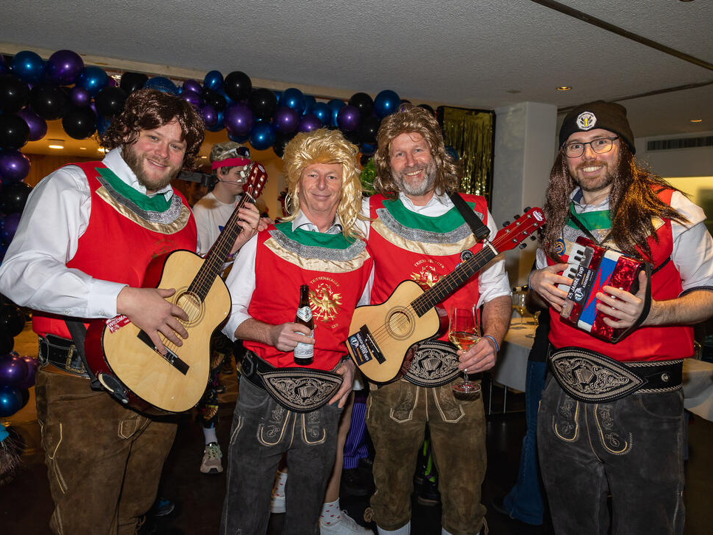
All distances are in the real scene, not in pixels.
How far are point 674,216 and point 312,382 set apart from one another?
1596 mm

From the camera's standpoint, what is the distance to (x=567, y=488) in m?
2.09

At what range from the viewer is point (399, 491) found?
2509 mm

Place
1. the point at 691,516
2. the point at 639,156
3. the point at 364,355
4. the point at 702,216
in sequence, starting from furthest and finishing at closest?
the point at 639,156 > the point at 691,516 > the point at 364,355 > the point at 702,216

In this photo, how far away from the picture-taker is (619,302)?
6.08ft

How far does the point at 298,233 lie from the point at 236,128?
113 inches

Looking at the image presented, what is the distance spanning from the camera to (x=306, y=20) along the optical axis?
13.8 feet

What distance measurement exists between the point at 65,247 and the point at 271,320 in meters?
0.85

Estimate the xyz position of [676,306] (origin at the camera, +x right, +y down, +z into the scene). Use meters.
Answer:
(1.19, 0.14, 1.96)

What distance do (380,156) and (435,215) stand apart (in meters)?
0.45

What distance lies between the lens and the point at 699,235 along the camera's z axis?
204cm

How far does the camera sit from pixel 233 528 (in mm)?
2226

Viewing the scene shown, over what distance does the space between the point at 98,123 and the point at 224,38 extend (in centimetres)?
129

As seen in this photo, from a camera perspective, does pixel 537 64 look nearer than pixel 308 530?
No

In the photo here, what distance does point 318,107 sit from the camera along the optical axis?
217 inches

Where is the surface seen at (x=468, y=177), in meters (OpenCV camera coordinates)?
(1.59, -1.27, 7.49)

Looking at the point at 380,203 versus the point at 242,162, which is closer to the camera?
the point at 380,203

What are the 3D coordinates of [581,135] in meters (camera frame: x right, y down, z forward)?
(0.92, -0.54, 2.16)

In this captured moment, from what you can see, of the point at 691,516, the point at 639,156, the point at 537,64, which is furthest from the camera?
the point at 639,156

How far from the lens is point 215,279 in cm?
230

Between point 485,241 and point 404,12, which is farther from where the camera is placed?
point 404,12

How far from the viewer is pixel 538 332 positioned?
11.5 feet

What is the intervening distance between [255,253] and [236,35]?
118 inches
